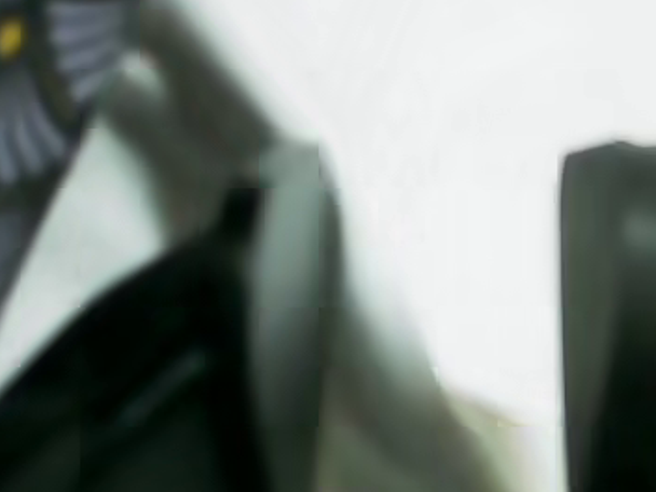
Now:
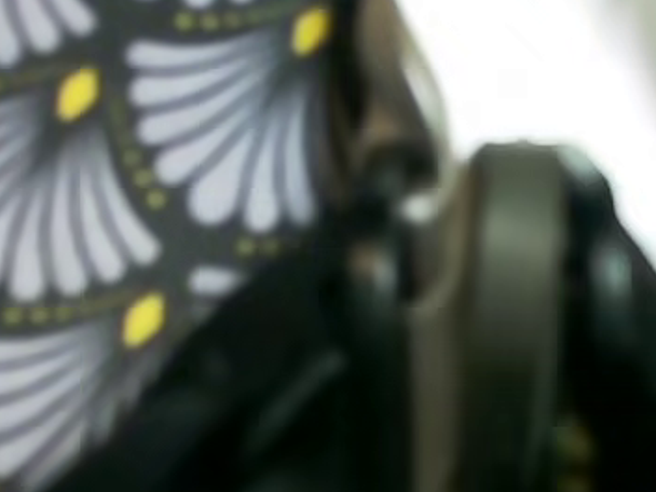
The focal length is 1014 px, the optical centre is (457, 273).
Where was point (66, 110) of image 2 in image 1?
out of view
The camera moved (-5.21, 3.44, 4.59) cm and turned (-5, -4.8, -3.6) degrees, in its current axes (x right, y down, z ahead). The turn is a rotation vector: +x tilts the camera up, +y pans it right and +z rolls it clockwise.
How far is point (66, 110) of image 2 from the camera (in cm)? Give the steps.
Match in image 1: out of view, so can't triangulate
Depth ~ 11.8 cm
